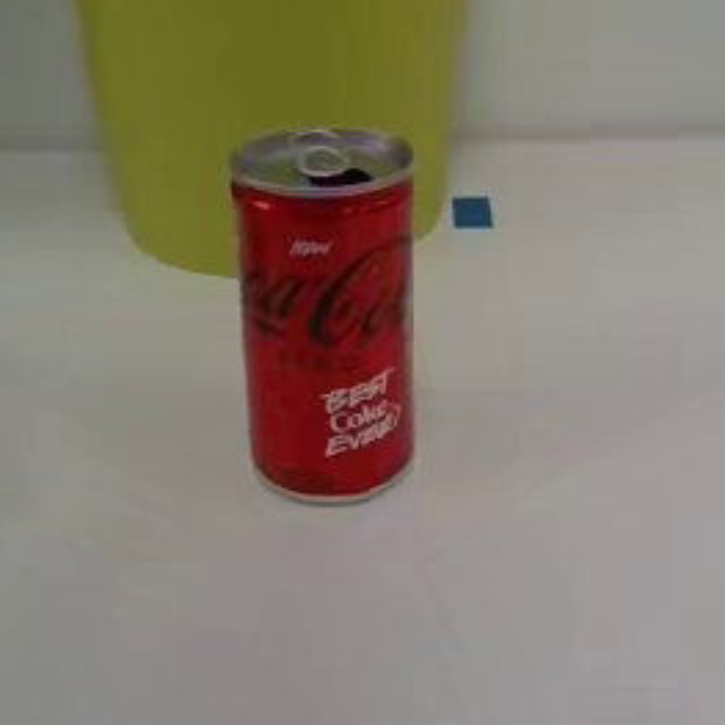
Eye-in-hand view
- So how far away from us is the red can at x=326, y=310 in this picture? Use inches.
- 11.7 inches.
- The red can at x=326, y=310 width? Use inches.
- 1.9 inches.
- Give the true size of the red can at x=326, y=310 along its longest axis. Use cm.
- 10.9 centimeters.
